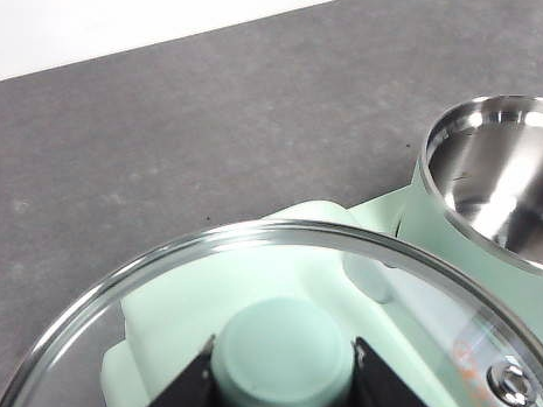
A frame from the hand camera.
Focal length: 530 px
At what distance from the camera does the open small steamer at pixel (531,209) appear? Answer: 16 inches.
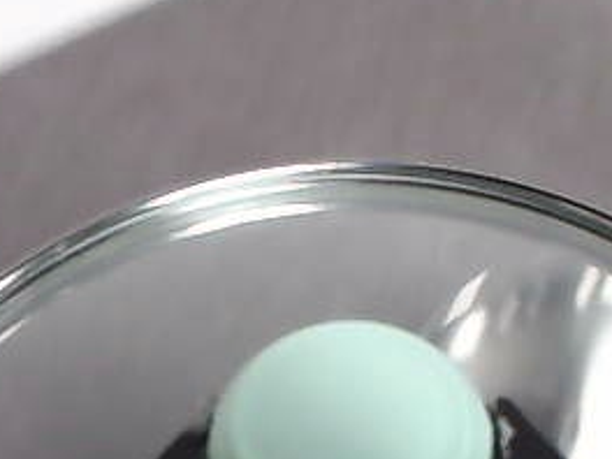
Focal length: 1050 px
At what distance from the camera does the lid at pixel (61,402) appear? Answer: 7 inches.
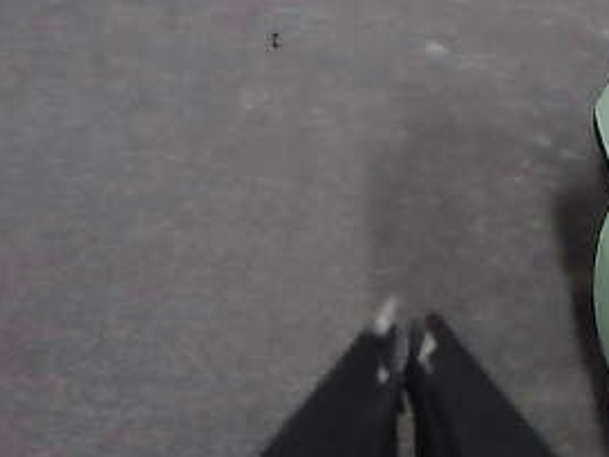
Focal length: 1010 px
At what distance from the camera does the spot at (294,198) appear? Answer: 14 inches.
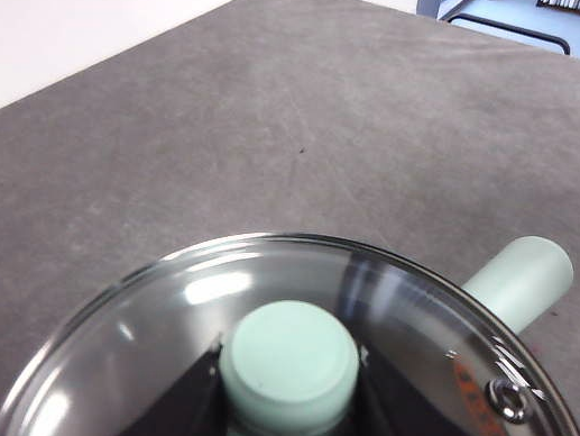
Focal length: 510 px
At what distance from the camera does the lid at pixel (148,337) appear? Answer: 6 inches.
